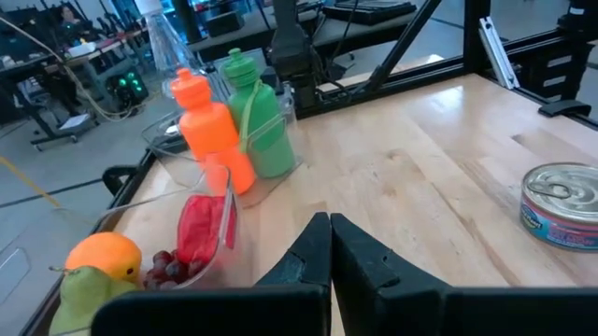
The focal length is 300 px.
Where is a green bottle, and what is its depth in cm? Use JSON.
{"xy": [260, 122], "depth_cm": 42.7}
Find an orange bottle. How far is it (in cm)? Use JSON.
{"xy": [206, 124], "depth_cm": 40.2}
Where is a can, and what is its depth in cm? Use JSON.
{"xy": [559, 185], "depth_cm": 28.7}
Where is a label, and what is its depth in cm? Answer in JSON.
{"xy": [567, 236], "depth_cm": 26.8}
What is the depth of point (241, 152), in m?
0.436
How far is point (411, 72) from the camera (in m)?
0.660
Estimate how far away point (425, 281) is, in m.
0.060
